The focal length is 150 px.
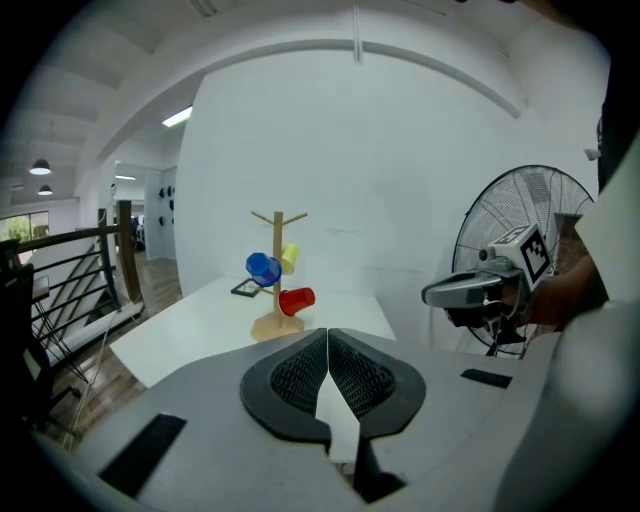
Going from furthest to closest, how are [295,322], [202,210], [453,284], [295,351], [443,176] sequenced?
[202,210]
[443,176]
[295,322]
[453,284]
[295,351]

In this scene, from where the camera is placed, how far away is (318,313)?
531mm

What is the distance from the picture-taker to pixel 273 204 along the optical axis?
2.137ft

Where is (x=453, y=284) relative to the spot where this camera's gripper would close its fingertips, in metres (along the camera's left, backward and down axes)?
(-0.154, -0.043, -0.017)

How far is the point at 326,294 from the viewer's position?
68.1 centimetres

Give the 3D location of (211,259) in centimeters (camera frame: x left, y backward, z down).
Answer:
(62.6, -73.5, 2.4)

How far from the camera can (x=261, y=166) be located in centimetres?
61.8

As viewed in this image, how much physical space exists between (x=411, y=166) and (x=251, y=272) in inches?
29.12

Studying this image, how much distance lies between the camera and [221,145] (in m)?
0.60

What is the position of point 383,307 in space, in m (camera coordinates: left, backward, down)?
(-0.300, -0.709, 0.263)

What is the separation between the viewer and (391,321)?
0.72 m

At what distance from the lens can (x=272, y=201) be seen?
649 mm

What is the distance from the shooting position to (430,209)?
594mm

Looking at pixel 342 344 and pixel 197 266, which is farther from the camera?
pixel 197 266

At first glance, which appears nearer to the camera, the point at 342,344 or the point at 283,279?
the point at 342,344

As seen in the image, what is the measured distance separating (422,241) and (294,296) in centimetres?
61.2

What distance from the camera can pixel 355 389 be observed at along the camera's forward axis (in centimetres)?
7.1

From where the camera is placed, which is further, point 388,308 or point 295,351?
point 388,308

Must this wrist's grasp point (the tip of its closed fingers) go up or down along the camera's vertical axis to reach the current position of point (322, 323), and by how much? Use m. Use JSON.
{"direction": "down", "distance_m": 0.174}

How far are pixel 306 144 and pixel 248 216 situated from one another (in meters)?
0.43

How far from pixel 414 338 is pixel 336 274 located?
61.3 centimetres

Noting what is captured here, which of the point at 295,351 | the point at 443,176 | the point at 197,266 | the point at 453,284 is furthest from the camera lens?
the point at 197,266

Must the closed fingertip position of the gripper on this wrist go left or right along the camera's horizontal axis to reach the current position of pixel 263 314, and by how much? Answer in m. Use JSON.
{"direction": "left", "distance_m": 0.217}

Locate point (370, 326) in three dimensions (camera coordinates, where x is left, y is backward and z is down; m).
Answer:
(-0.158, -0.473, 0.242)

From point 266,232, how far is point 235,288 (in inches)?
11.51

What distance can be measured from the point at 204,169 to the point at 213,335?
0.83 meters

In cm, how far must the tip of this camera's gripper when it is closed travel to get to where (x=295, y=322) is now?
39.3
